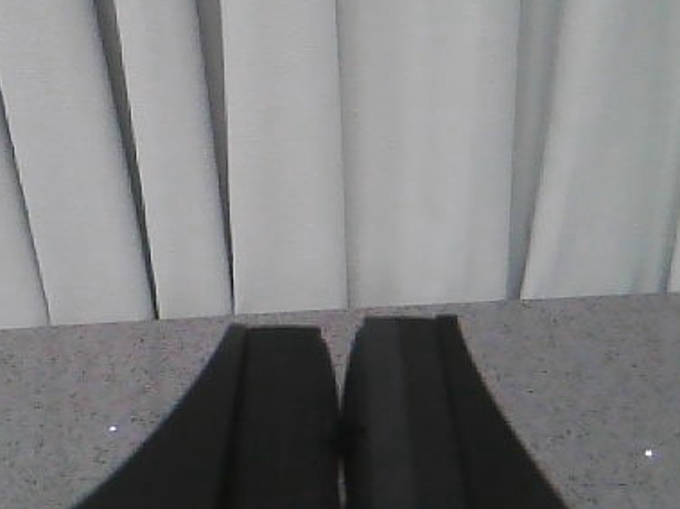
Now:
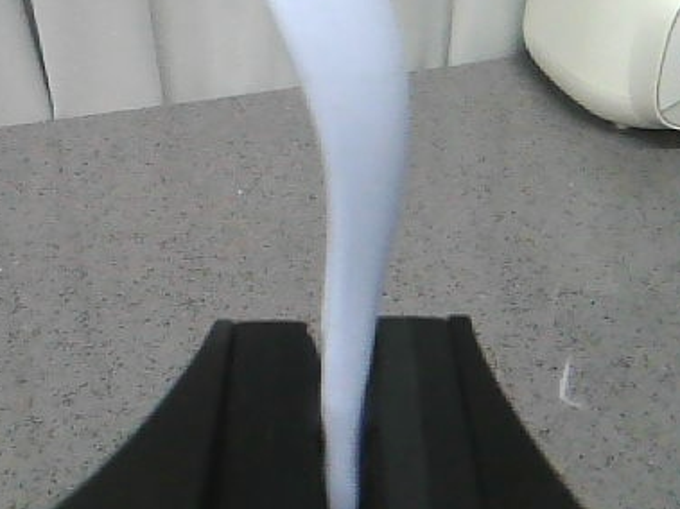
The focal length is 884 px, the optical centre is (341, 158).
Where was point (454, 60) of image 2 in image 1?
[675, 285]
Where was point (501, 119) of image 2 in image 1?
out of view
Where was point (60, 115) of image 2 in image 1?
[240, 311]
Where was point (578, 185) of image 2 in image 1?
out of view
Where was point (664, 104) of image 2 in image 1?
out of view
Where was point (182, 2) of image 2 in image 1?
[377, 203]
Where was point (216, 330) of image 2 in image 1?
on the gripper
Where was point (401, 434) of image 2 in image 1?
on the gripper
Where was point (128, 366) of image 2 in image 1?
out of view
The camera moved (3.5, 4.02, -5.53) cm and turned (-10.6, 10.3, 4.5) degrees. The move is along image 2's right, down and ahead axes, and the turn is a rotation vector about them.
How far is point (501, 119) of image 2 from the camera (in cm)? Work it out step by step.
Same point in image 1: out of view, so can't triangulate
Depth ≈ 75.5 cm
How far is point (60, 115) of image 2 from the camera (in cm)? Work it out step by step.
Same point in image 1: (240, 311)
Lens distortion: small
With the camera's turn undone = (240, 311) rotated by (10.6, -10.3, -4.5) degrees = (83, 162)
Disparity in y = 162 − 115 = 47 px
Pixels from centre = 162 − 158 = 4 px
Depth = (focal length × move down − pixels from centre × move ahead) / disparity = (884 × 4.02 − 4 × (-5.53)) / 47 = (3553.68 − (-22.12)) / 47 = 3575.8 / 47 = 76.1 cm
